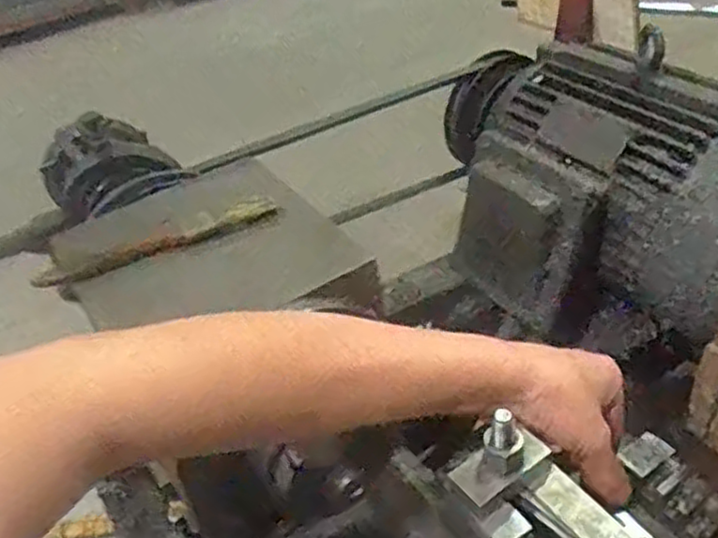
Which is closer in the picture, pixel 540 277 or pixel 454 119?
pixel 540 277

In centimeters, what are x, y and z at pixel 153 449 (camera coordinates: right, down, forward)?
(-8.2, 7.2, 29.3)

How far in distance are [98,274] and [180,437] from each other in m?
0.202

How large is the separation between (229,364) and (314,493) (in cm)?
24.6

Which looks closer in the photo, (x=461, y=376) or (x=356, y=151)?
(x=461, y=376)

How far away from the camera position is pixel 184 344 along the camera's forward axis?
30.6 cm

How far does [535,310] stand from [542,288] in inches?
0.87

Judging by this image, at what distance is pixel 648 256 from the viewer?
554mm

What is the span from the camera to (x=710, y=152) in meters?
0.518

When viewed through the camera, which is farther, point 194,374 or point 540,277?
point 540,277

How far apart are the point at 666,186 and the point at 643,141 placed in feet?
0.149

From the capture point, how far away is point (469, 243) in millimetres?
669

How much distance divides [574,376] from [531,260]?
189mm

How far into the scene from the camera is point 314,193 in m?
0.720

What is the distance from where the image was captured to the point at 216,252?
0.480 metres

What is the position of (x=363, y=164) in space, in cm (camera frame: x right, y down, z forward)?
(0.5, -10.5, 73.2)

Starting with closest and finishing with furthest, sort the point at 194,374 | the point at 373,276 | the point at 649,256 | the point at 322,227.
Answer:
the point at 194,374, the point at 373,276, the point at 322,227, the point at 649,256

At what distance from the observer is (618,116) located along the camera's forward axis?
57.2 centimetres

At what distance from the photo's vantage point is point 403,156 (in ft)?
2.468

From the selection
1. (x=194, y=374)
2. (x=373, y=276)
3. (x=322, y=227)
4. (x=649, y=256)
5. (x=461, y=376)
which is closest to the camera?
(x=194, y=374)

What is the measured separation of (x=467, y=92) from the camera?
2.478 ft

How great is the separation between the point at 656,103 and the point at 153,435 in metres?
0.457

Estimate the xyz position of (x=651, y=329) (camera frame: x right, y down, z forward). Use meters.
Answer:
(0.239, 0.049, 0.590)
